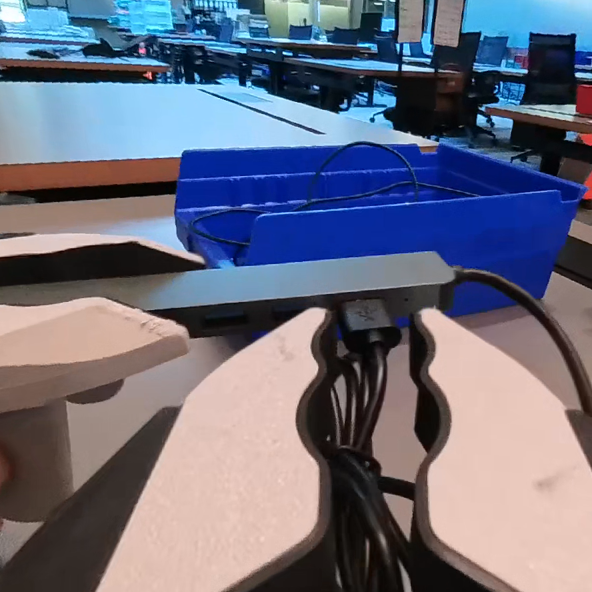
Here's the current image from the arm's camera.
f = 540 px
Give me the range from the camera to the spot at pixel (x=87, y=247).
Answer:
That's 16.9 cm.
Give me the range from the camera to the spot at pixel (x=66, y=133).
Answer:
That's 93.9 cm.
Give me the range from the camera to the spot at pixel (x=225, y=410).
Answer:
That's 9.5 cm.
Give me the range from the camera to the spot at pixel (x=353, y=542).
Answer:
That's 10.6 cm.
